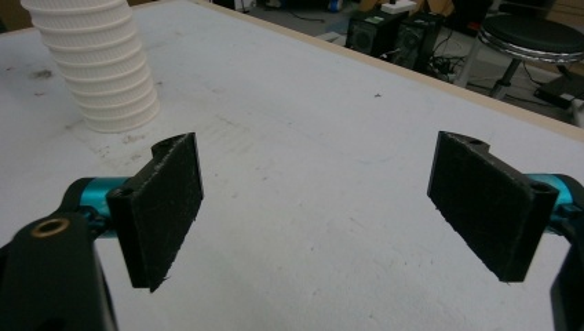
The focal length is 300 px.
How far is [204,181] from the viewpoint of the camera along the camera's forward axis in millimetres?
266

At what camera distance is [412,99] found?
38.6cm

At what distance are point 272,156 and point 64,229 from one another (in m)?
0.235

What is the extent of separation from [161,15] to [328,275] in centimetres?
59.7

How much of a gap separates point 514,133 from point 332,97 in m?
0.214

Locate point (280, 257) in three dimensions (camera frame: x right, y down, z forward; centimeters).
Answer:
(-0.8, 6.6, 21.6)

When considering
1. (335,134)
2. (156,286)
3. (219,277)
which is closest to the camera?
(156,286)

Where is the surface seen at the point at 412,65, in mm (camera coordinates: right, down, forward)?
(675, -556, 1667)

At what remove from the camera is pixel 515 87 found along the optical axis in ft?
5.747

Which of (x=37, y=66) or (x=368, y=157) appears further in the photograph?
(x=37, y=66)

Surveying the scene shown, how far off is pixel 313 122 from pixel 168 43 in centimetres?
30.8

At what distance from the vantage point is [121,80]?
11.13 inches

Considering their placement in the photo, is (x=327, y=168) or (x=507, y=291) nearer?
(x=507, y=291)

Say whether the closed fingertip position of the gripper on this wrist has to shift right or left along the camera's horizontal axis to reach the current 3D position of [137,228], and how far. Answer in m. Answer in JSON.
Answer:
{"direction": "left", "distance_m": 0.044}

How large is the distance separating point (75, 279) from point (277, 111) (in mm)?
313

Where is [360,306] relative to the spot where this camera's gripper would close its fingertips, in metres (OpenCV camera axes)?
(0.035, 0.085, 0.080)

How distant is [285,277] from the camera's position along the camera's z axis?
20.4cm

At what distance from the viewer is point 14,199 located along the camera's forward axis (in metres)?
0.243

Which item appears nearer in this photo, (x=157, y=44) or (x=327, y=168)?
(x=327, y=168)

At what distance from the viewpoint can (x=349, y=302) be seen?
19.4cm

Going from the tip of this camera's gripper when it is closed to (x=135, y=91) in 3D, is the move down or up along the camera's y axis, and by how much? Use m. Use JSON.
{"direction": "up", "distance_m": 0.080}

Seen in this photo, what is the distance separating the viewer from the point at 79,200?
7.6cm

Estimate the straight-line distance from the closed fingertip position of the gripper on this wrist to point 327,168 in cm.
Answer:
17.4

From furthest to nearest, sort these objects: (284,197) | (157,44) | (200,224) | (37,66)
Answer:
(157,44) > (37,66) > (284,197) > (200,224)

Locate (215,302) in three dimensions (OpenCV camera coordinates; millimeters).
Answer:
(-49, 88, 190)

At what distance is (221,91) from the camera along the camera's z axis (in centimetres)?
37.9

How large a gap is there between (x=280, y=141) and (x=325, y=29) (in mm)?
2515
